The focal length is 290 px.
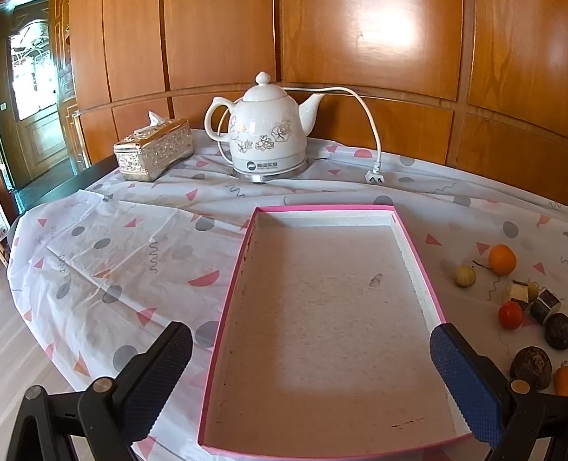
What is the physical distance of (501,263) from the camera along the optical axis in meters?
0.273

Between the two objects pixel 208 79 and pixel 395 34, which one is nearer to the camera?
pixel 395 34

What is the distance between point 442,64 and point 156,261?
567 mm

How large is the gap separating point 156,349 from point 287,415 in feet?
0.474

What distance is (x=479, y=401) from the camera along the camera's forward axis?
0.057 metres

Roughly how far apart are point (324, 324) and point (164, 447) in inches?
7.26

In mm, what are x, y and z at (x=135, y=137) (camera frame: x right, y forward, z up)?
(-333, 552, 207)

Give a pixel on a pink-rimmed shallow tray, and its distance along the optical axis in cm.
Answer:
(419, 269), 26.2 cm

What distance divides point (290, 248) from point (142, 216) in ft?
0.899

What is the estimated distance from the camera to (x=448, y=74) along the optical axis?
15.76 inches

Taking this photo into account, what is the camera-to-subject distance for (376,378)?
7.80 inches

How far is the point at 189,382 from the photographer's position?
20.8 cm

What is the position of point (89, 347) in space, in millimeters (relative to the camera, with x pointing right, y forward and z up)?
(-215, 238, -122)

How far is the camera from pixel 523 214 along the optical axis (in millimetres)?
344

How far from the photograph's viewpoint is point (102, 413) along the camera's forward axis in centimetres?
5.1

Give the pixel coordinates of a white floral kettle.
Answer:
[266, 130]

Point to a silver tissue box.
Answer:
(153, 148)

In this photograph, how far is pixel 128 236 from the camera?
404 millimetres

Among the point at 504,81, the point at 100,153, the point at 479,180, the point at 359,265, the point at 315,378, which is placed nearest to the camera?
the point at 315,378

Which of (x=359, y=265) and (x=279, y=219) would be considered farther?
(x=279, y=219)
